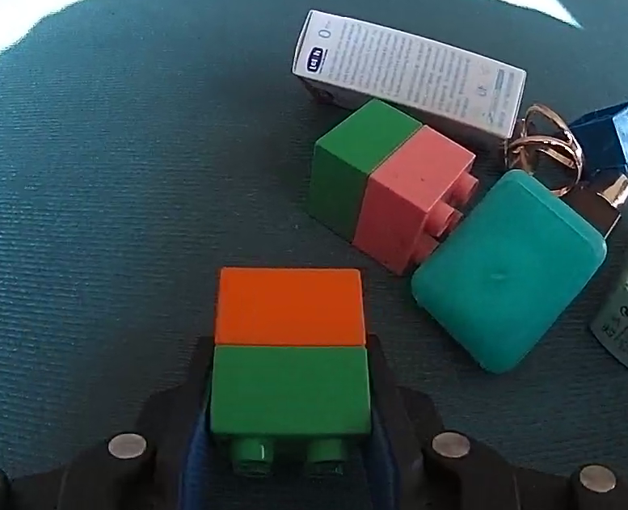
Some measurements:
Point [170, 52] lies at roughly 21.0 cm from the camera.
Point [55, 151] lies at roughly 16.5 cm from the camera.
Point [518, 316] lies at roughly 12.2 cm from the camera.
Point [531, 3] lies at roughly 28.6 cm from the camera.
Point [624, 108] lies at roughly 15.7 cm from the camera.
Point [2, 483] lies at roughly 6.3 cm from the camera.
